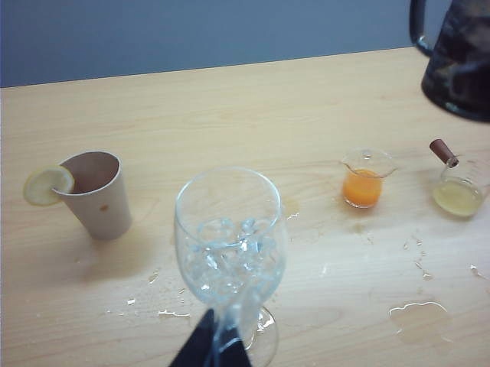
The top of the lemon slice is 114 millimeters above the table.
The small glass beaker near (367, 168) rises 48 millimeters from the table.
